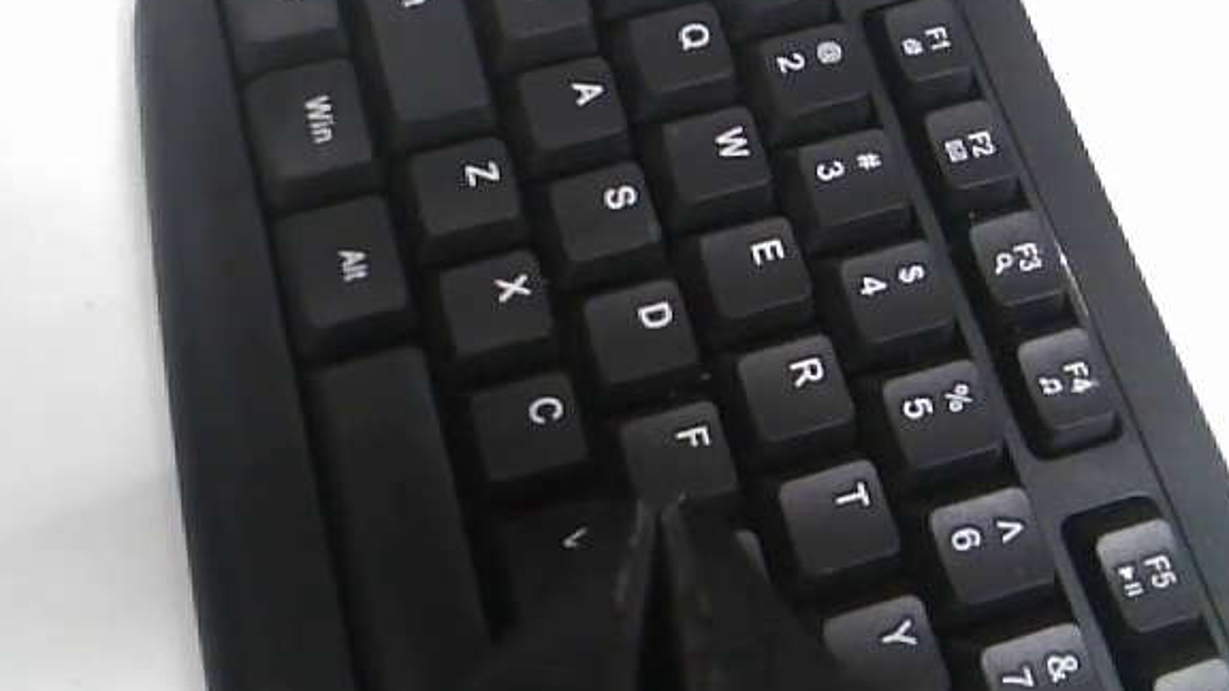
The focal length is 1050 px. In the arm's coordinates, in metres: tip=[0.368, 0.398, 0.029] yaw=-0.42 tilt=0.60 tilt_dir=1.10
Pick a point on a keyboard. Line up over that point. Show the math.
Keyboard: pixel (581, 193)
Where the gripper would land: (644, 627)
Gap right in the picture ≈ -0.011 m
Gap up in the picture ≈ 0.063 m
Picture right, in the arm's axes = (cos(yaw), sin(yaw)) = (cos(-0.42), sin(-0.42)) = (0.913, -0.408)
Picture up, in the arm's axes = (-sin(yaw), cos(yaw)) = (0.408, 0.913)
Move = gap right × picture right + gap up × picture up = -0.011 × (0.913, -0.408) + 0.063 × (0.408, 0.913) = (0.016, 0.062) m
Goal = tip + move = (0.368, 0.398) + (0.016, 0.062) = (0.384, 0.460) m
Length of the move = √(0.016² + 0.062²) = 0.064 m
Lined up before moving (within 0.02 m)? 0.064 ≥ 0.02, so no
